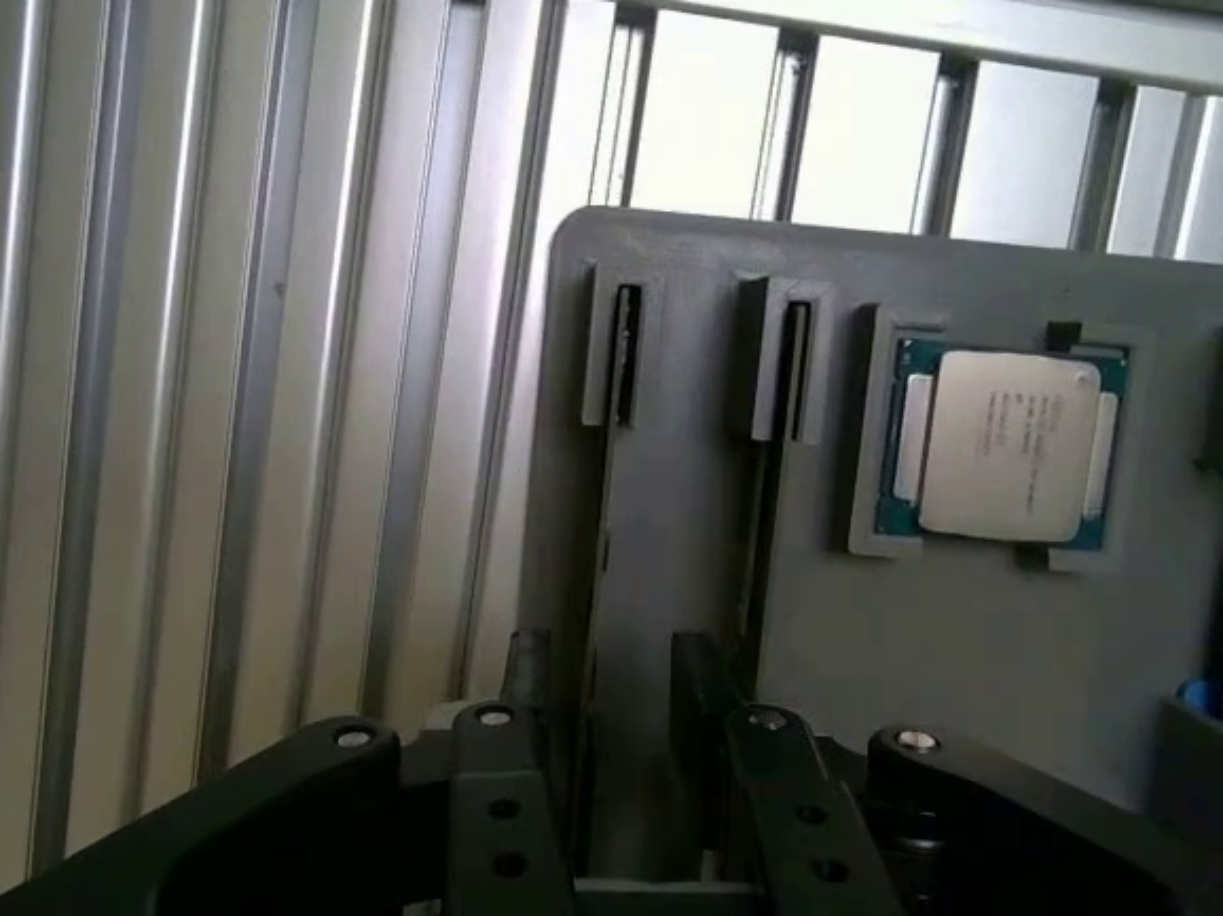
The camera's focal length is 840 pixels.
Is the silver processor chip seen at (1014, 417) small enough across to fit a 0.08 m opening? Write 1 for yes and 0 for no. 1
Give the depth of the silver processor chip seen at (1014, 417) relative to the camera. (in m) ~0.186 m
